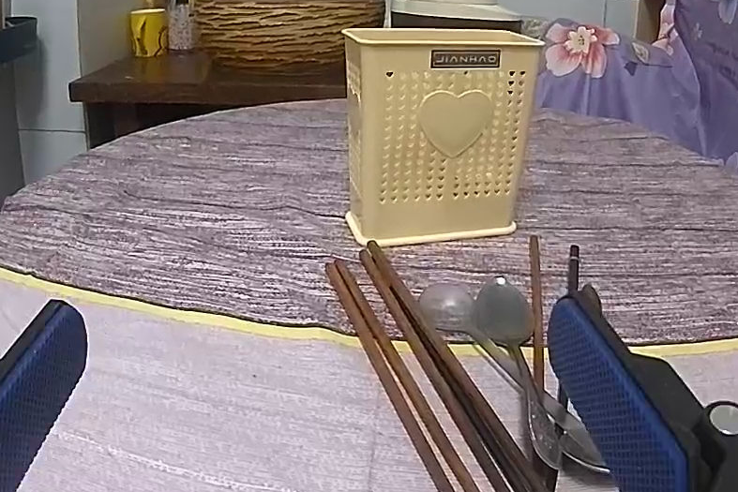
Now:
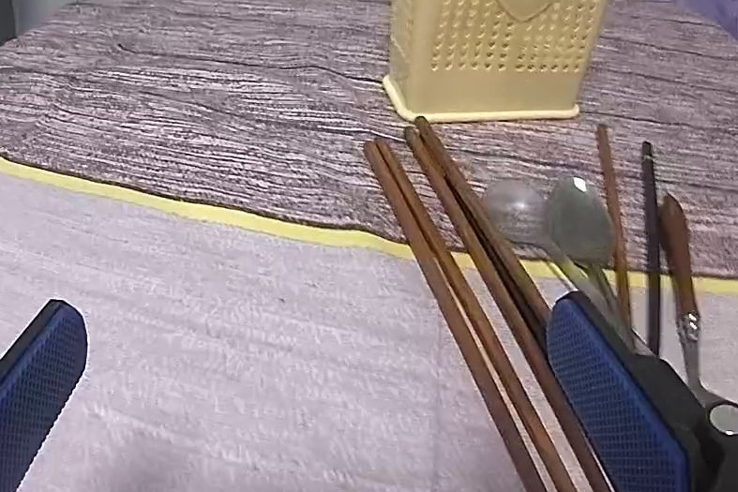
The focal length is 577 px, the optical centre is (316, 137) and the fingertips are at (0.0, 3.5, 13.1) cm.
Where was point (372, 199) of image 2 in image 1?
[330, 305]
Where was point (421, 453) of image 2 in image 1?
[359, 478]
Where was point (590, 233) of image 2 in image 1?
[510, 321]
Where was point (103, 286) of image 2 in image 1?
[115, 368]
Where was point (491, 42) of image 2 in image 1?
[429, 176]
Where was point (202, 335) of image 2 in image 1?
[192, 400]
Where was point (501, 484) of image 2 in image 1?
out of view
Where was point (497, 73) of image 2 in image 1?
[436, 202]
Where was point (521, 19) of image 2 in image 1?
[452, 155]
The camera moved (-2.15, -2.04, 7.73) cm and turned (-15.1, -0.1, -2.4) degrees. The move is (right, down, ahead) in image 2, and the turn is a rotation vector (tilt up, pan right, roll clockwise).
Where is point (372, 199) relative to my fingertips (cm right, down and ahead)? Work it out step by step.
Match in image 1: (330, 305)
Lens distortion: too large to triangulate
Depth: about 29.0 cm
Right of the camera = (x - centre x) * depth / focal length = (372 - 316) * 29.0 / 577 = 2.8 cm
Down from the camera = (y - centre y) * depth / focal length = (199 - 137) * 29.0 / 577 = 3.1 cm
Offset = (right, down, depth) - fingertips = (2.8, 3.1, 29.0) - (0.0, 3.5, 13.1) = (2.8, -0.4, 15.9) cm
Between the fingers? no
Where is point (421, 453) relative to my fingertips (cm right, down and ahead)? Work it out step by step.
Match in image 1: (359, 478)
Lens distortion: too large to triangulate
Depth: about 17.1 cm
Right of the camera: about 3.5 cm
Down from the camera: about 10.7 cm
Offset = (right, down, depth) - fingertips = (3.5, 10.7, 17.1) - (0.0, 3.5, 13.1) = (3.5, 7.2, 4.0) cm
Between the fingers? no
